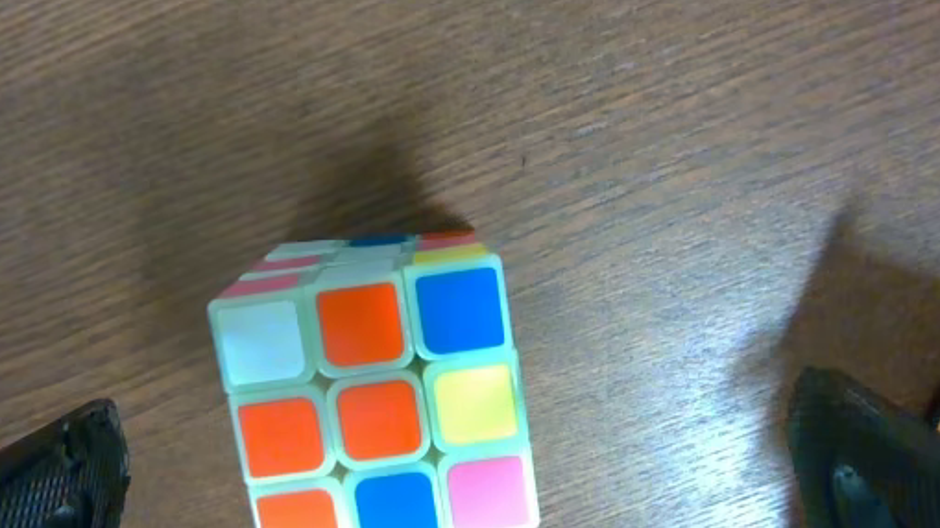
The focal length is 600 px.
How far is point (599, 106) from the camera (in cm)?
16.5
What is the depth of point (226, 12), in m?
0.161
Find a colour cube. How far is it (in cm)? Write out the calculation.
Position in the image: (364, 338)
Opposite edges: (232, 412), (517, 372)
Span in pixels = sqrt((517 - 232)^2 + (412 - 372)^2) = 288 px
Physical span: about 5.5 cm
Distance = focal length * physical span / span in pixels = 600 * 5.5 / 288 = 11.5 cm
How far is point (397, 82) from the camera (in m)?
0.164
